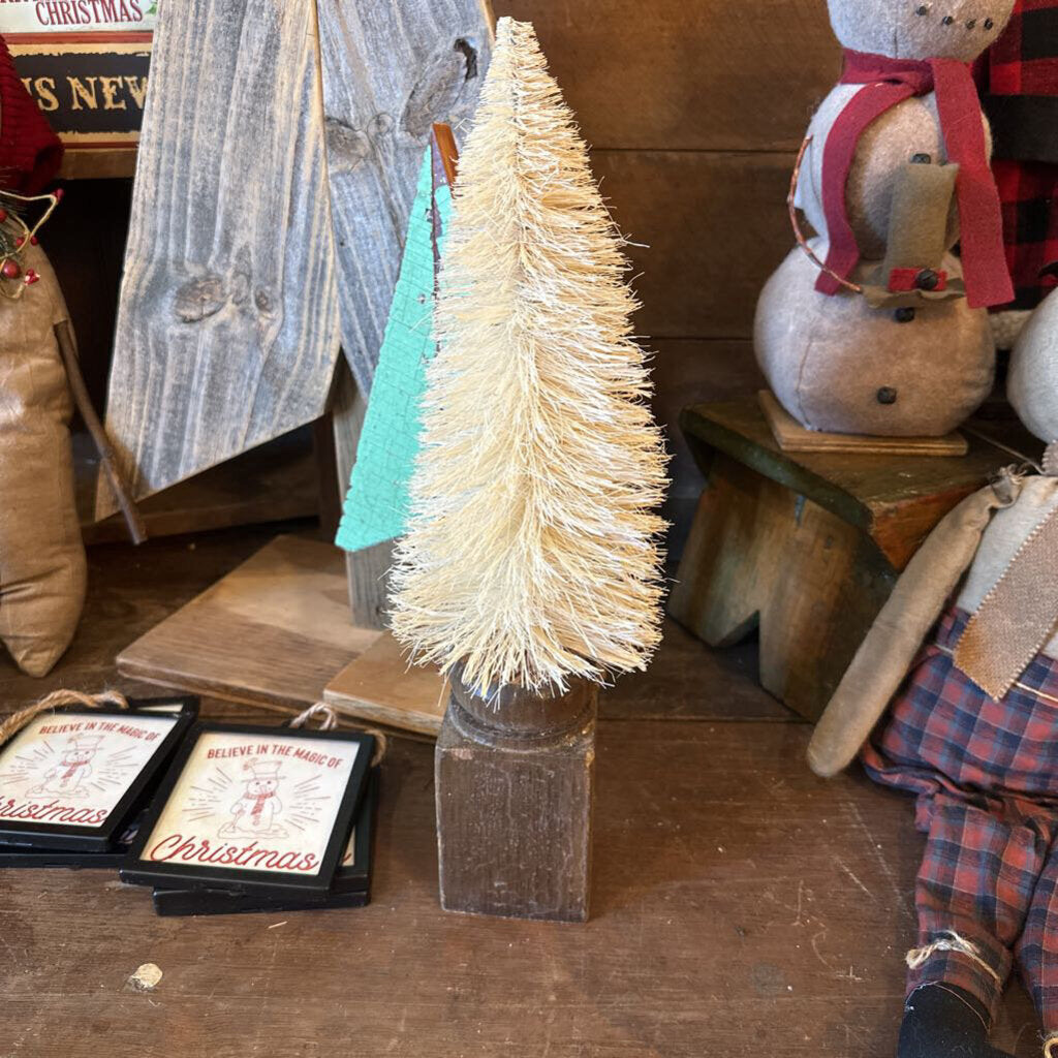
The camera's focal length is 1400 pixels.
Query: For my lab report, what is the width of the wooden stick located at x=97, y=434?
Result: 0.4 inches wide.
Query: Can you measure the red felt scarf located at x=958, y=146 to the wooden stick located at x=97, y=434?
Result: That's roughly 22.7 inches.
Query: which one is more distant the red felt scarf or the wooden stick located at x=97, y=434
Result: I think the wooden stick.
